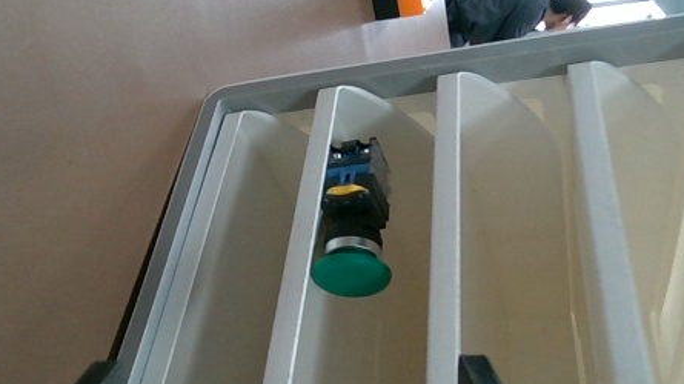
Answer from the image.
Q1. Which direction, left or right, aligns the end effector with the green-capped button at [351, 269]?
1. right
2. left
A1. 1

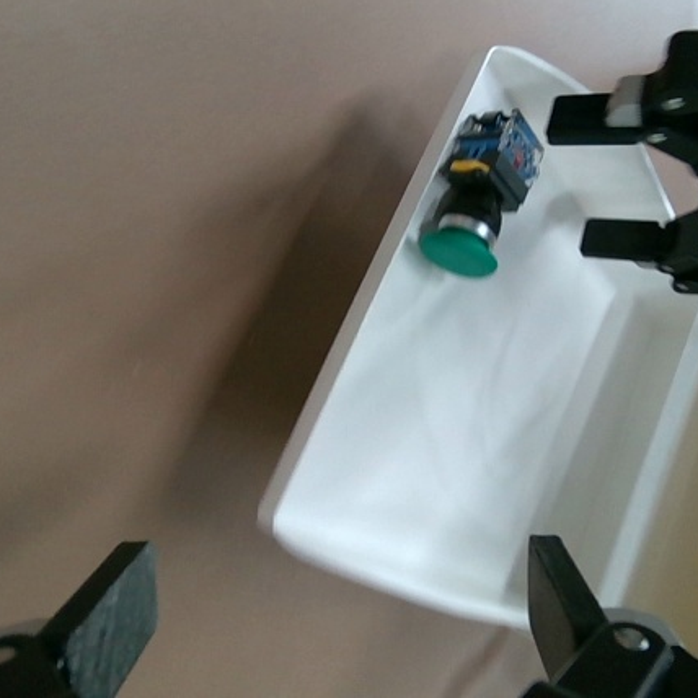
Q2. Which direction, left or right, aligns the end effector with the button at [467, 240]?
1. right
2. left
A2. 1

